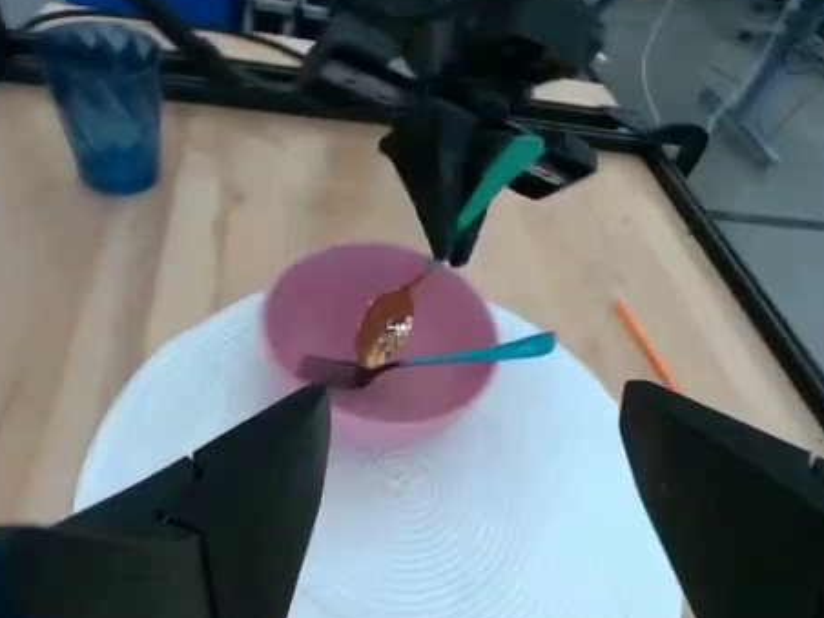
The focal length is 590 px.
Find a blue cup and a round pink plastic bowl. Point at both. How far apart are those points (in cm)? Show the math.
Blue cup: pixel (99, 57), depth ≈ 46.4 cm
Round pink plastic bowl: pixel (453, 316), depth ≈ 41.1 cm
Offset in the image plane ≈ 34.5 cm
Depth offset = 46.4 - 41.1 = 5.3 cm
Distance = √(offset in the image plane² + depth offset²) = √(34.5² + 5.3²) = 34.9 cm
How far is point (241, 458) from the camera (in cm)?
7.3
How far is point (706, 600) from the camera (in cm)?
8.0
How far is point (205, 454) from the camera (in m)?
0.074
